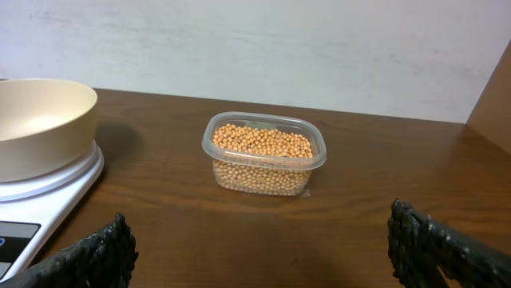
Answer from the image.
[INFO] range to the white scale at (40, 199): 28 centimetres
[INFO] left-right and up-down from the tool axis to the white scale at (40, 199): Left by 23 centimetres and down by 10 centimetres
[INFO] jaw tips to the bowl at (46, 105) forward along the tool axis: 27 centimetres
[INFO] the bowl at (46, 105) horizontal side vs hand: Left
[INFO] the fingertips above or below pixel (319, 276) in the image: Above
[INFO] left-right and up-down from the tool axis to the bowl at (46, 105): Left by 29 centimetres and down by 3 centimetres
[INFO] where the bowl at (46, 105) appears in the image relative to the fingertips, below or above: Above
